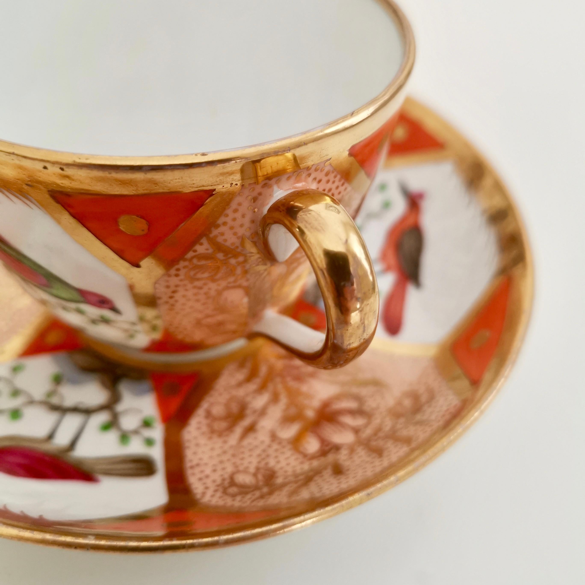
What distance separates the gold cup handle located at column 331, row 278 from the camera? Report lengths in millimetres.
152 mm.
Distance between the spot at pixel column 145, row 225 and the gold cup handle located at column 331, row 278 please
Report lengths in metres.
0.034 m.
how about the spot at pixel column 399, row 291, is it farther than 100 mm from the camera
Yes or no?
Yes.
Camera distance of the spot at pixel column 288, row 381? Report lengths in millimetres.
200 mm.
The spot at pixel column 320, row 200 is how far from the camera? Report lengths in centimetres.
15.5 cm.
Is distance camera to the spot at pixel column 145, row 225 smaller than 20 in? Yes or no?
Yes.
